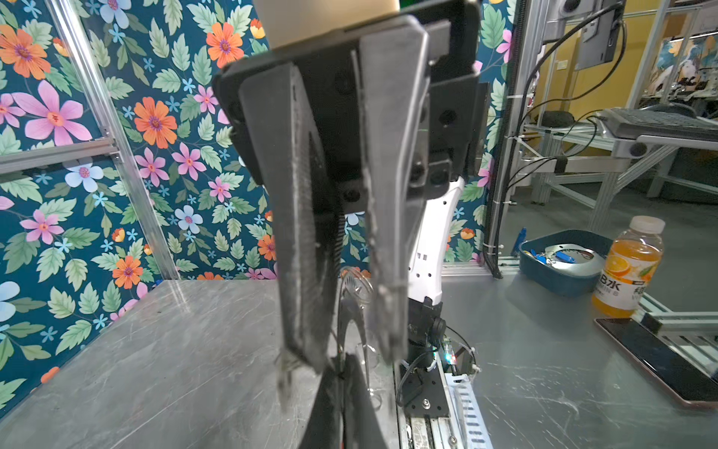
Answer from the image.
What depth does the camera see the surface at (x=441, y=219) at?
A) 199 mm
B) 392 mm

B

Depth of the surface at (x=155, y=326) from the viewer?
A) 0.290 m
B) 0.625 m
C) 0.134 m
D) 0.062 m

B

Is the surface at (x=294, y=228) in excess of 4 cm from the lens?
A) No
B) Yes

B

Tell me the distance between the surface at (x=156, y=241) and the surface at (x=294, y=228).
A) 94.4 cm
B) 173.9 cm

A

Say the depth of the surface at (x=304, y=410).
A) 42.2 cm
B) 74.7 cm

A

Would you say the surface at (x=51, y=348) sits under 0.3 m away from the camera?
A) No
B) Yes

A

